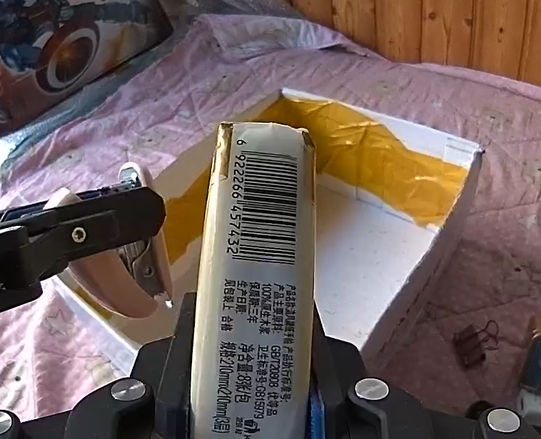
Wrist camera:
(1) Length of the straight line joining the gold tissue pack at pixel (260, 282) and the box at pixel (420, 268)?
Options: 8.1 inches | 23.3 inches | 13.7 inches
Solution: 8.1 inches
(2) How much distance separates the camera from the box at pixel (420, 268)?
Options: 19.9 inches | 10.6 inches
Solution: 10.6 inches
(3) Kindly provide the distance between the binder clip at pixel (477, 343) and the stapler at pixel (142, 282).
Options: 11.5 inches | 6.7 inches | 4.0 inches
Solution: 11.5 inches
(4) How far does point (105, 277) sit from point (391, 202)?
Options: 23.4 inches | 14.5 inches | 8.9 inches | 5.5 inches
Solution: 14.5 inches
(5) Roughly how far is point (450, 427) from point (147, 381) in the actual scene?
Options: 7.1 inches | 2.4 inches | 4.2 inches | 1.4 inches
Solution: 2.4 inches
